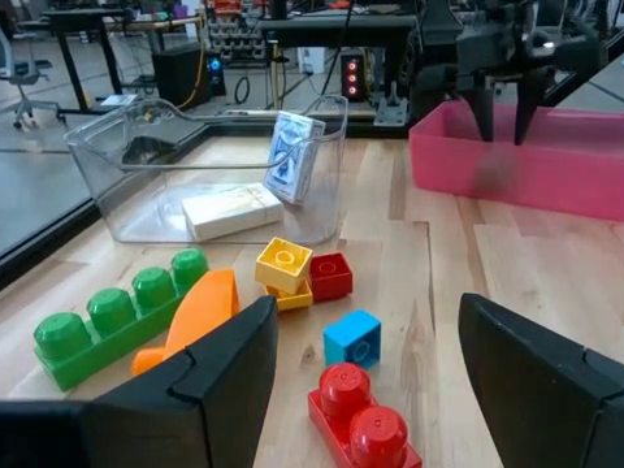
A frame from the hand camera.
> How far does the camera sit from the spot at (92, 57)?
Around 192.2 in
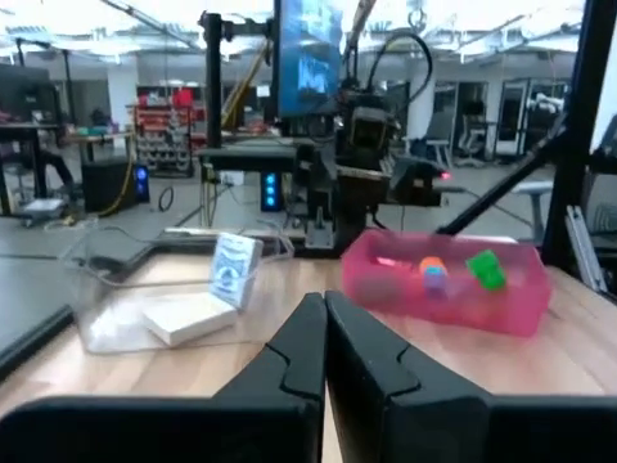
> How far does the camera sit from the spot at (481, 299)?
Around 20.0 in
